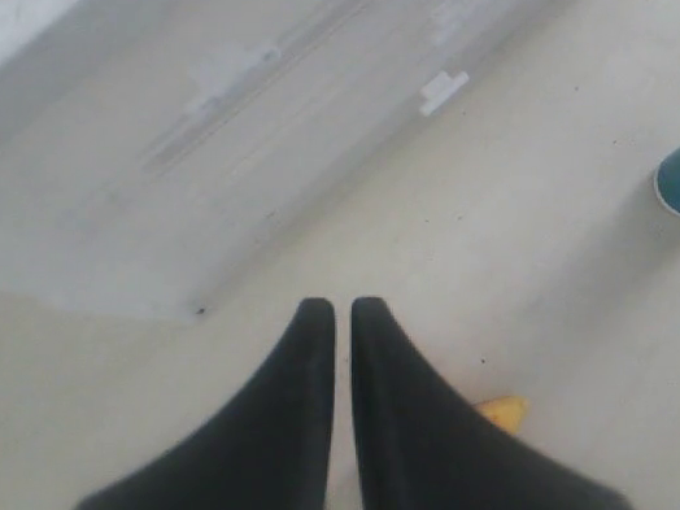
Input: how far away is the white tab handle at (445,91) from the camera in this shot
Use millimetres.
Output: It's 355 millimetres away.
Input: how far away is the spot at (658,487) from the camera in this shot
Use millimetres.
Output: It's 306 millimetres away.
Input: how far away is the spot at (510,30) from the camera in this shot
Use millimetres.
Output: It's 357 millimetres away.
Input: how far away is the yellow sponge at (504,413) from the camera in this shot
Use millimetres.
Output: It's 309 millimetres away.
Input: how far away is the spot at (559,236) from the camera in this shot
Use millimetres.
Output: It's 333 millimetres away.
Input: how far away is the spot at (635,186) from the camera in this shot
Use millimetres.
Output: It's 333 millimetres away.
